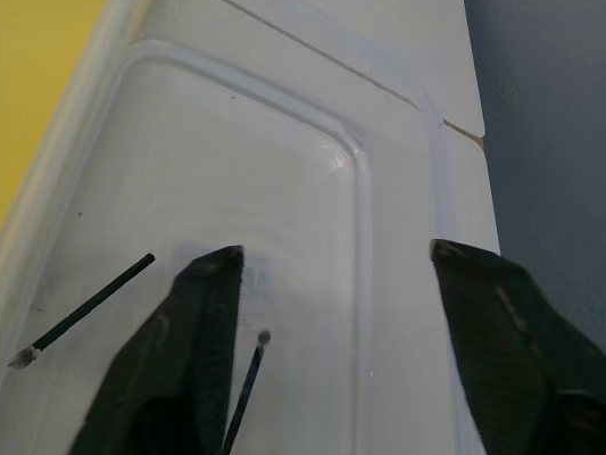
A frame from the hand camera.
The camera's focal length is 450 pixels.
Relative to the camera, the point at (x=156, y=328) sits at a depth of 7 cm.
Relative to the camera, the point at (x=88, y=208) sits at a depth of 16 cm.
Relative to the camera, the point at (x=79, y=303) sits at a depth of 15 cm.
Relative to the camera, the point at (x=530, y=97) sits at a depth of 43 cm.
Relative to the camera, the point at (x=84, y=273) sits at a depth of 15 cm.
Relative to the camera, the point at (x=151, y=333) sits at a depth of 7 cm.
